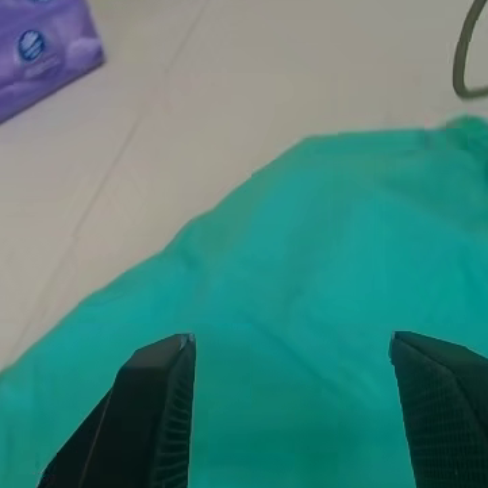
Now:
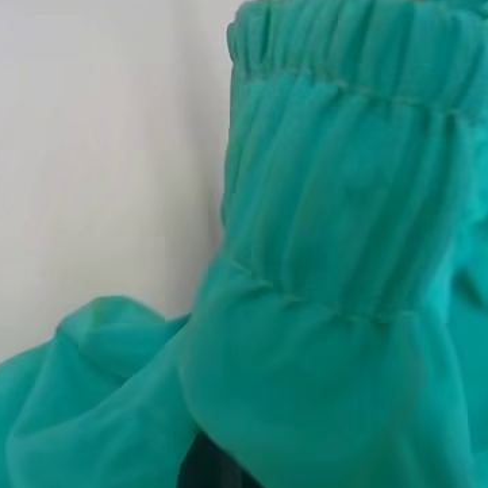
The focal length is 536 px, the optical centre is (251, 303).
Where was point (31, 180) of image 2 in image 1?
[219, 184]
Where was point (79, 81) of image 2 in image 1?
[272, 123]
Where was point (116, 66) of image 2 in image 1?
[303, 116]
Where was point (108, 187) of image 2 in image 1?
hidden
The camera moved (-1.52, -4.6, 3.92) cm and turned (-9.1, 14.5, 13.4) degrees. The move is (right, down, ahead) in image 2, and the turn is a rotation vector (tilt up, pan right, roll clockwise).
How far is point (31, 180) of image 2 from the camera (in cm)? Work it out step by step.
Match in image 1: (219, 184)
Lens distortion: small
Corrected for the turn = (219, 184) rotated by (9.1, -14.5, -13.4) degrees = (32, 110)
Shift in y = 110 - 180 = -70 px
Pixels from centre = 110 - 303 = -193 px
Depth = (focal length * move down - pixels from centre * move ahead) / shift = (536 * (-4.6) - (-193) * 3.92) / (-70) = (-2465.6 - (-756.56)) / (-70) = -1709.04 / (-70) = 24.4 cm
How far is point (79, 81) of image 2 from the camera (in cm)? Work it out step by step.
Match in image 1: (272, 123)
Lens distortion: small
Corrected for the turn = (272, 123) rotated by (9.1, -14.5, -13.4) degrees = (74, 31)
Shift in y = 31 - 81 = -50 px
Pixels from centre = 31 - 303 = -272 px
Depth = (focal length * move down - pixels from centre * move ahead) / shift = (536 * (-4.6) - (-272) * 3.92) / (-50) = (-2465.6 - (-1066.24)) / (-50) = -1399.36 / (-50) = 28.0 cm
